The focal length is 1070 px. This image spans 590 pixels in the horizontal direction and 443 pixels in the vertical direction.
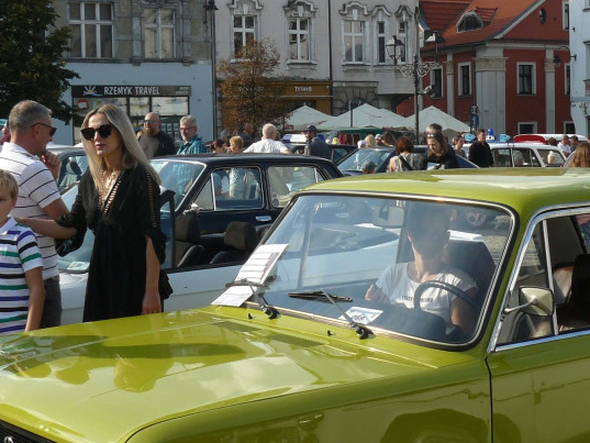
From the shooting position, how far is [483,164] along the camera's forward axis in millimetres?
16804

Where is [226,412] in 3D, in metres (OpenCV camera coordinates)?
(-0.20, 0.57, 3.28)

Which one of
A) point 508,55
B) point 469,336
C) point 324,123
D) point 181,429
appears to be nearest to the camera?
point 181,429

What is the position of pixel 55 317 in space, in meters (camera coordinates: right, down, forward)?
(-1.24, 0.49, 5.71)

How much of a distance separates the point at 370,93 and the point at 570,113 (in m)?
16.6

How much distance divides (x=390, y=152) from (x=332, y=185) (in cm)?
1442

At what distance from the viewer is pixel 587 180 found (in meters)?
4.51

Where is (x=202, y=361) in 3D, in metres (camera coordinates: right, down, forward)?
(-0.33, 0.50, 3.90)

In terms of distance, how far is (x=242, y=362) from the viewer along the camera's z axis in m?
3.84

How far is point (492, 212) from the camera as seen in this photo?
13.5 ft

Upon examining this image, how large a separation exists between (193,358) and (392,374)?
77cm

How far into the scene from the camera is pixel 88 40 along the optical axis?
139 feet

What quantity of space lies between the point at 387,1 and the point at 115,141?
4436 centimetres

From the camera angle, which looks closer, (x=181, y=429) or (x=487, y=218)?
(x=181, y=429)

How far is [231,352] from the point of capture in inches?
158

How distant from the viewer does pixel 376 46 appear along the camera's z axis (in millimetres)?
48670

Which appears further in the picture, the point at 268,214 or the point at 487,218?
the point at 268,214

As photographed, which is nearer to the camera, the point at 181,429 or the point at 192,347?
the point at 181,429

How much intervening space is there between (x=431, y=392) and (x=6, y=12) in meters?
32.4

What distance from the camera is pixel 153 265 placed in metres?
5.68

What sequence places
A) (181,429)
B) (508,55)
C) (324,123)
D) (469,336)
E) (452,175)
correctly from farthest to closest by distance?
(508,55) → (324,123) → (452,175) → (469,336) → (181,429)

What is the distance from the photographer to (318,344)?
4.07 meters

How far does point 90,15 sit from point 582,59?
23.9 m
